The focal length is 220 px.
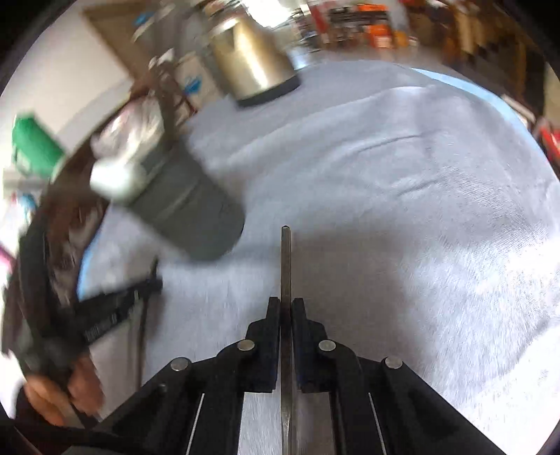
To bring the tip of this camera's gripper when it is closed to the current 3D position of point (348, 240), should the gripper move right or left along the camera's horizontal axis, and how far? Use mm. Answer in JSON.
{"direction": "right", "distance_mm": 42}

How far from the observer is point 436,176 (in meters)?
0.134

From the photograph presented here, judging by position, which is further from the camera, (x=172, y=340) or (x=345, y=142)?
(x=345, y=142)

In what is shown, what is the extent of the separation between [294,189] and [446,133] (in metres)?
0.170

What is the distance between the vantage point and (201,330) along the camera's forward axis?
14.9 cm

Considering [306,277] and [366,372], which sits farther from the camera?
[306,277]

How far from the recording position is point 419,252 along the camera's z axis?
0.116 meters

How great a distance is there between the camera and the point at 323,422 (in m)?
0.090

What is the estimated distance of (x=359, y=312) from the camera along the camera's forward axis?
0.379ft

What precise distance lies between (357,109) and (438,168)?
133mm

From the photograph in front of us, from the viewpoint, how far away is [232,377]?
2.35 inches

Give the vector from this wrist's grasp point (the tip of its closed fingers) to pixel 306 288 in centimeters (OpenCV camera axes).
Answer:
(1.4, -1.0, 0.6)

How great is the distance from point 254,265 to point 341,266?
0.207 feet

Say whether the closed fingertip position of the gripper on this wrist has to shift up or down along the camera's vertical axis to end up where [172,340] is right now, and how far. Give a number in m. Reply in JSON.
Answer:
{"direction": "down", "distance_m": 0.044}

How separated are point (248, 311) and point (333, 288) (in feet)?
0.196

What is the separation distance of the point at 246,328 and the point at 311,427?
0.079 m

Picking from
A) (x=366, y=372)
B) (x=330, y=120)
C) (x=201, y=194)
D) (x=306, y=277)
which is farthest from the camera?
(x=330, y=120)

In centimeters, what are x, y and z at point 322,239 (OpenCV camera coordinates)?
(2.7, -0.5, 14.8)

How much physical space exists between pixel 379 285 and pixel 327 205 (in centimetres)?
7.3

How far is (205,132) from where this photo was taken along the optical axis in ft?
1.150

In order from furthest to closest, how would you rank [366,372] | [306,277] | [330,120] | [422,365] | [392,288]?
[330,120] → [306,277] → [392,288] → [422,365] → [366,372]

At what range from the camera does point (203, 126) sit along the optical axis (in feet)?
1.245

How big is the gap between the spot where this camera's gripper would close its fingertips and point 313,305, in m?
0.018

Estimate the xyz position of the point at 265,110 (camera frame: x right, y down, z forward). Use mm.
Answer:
(-30, -223, 301)

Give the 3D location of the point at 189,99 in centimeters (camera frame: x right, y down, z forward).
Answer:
(-65.0, -101.4, 112.8)

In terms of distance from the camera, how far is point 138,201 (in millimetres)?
131

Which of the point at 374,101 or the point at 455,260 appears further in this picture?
the point at 374,101
